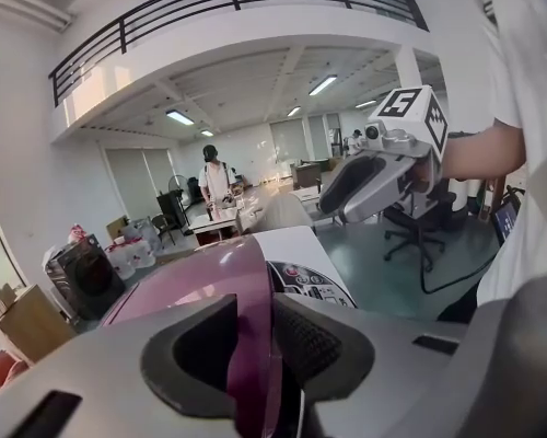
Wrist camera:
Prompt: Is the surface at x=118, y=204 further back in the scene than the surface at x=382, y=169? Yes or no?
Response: yes

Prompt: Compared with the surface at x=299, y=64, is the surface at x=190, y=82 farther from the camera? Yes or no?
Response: no

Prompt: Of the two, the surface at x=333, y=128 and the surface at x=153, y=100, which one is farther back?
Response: the surface at x=333, y=128

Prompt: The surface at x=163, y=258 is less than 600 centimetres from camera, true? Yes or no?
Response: yes

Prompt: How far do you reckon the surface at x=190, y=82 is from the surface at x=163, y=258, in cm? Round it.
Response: ~309 centimetres

